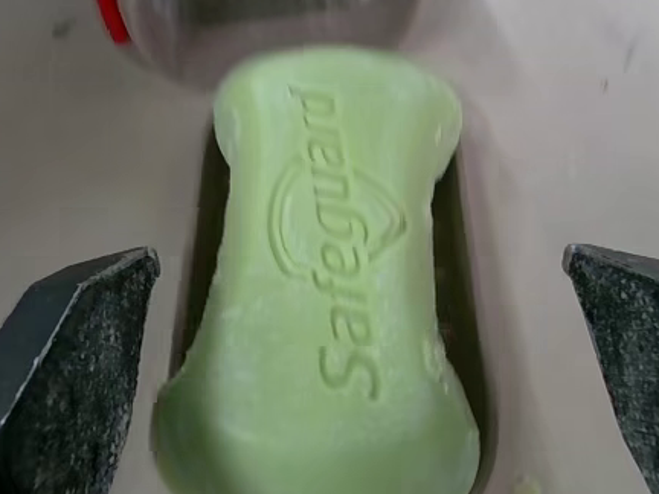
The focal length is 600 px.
Q1. Which is the more faraway one, the surface at 444,112 or the surface at 624,368?
A1. The surface at 444,112 sits farther back.

Q2. Which is the more faraway one, the surface at 455,156 or the surface at 421,488?
A2. The surface at 455,156 sits farther back.

Q3. Which is the more faraway one, the surface at 49,369 or the surface at 559,215?
A3. The surface at 559,215 sits farther back.

Q4. In this photo, does the surface at 188,22 lie less than 23 cm from the point the shot was taken from?
A4. Yes

